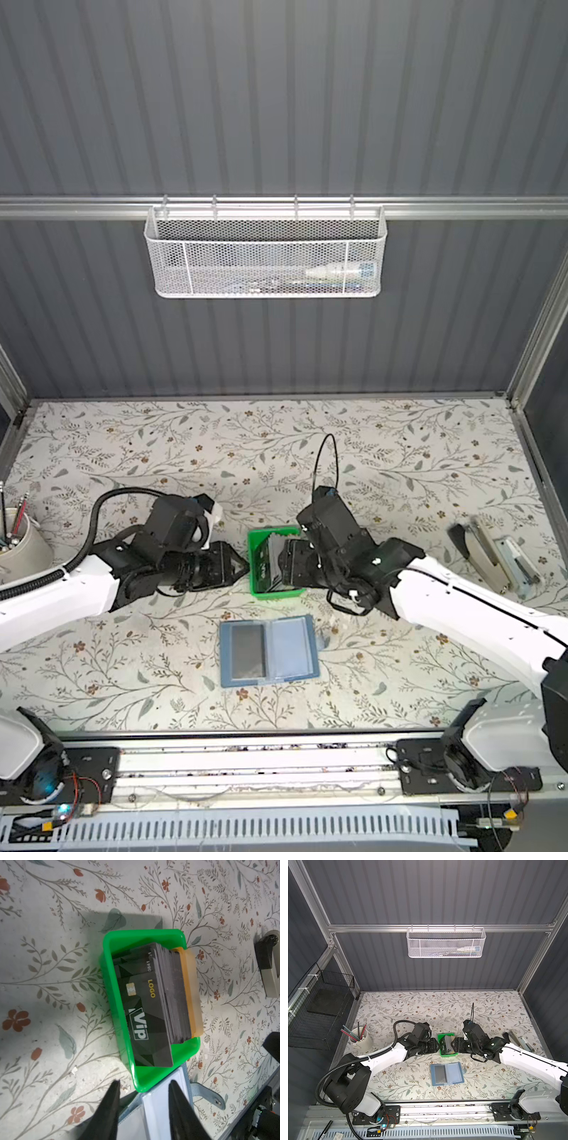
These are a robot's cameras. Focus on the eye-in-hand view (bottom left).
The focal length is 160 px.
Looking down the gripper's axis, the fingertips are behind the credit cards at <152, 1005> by 65 mm.
